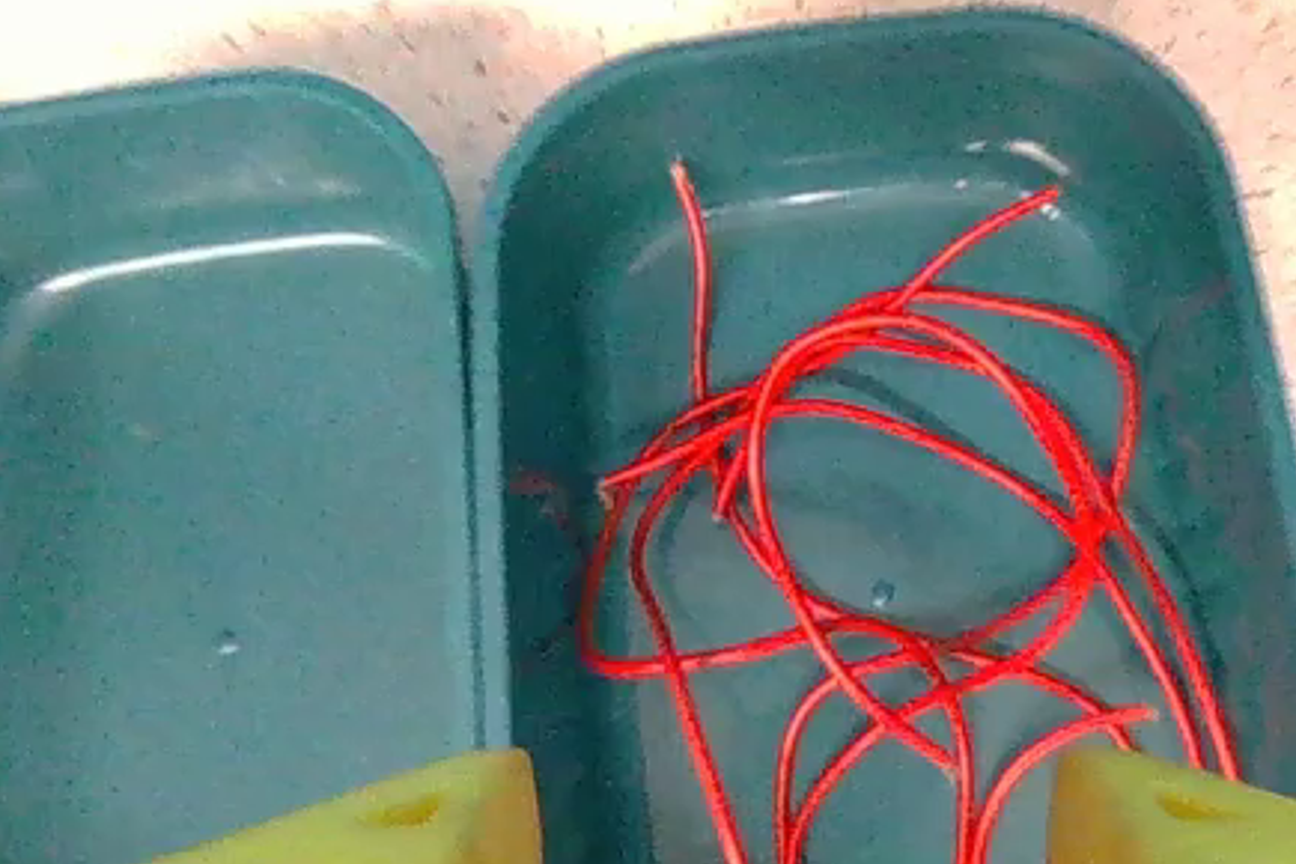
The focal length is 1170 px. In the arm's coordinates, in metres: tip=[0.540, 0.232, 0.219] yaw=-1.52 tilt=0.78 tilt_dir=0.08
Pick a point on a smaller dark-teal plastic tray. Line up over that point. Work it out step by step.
Smaller dark-teal plastic tray: at (1249, 335)
Spot straight below the gripper: (814, 781)
Error right in the image ≈ 0.092 m
Error up in the image ≈ 0.086 m
Image right, in the arm's axes = (cos(yaw), sin(yaw)) = (cos(-1.52), sin(-1.52)) = (0.051, -0.999)
Image up, in the arm's axes = (-sin(yaw), cos(yaw)) = (0.999, 0.051)
Move = error right * image right + error up * image up = 0.092 * (0.051, -0.999) + 0.086 * (0.999, 0.051) = (0.091, -0.088) m
New position = tip + move = (0.540, 0.232) + (0.091, -0.088) = (0.631, 0.144) m
Distance to move = sqrt(0.091^2 + (-0.088)^2) = 0.127 m
Lined up to begin with (within 0.02 m)? 0.127 >= 0.02, so no
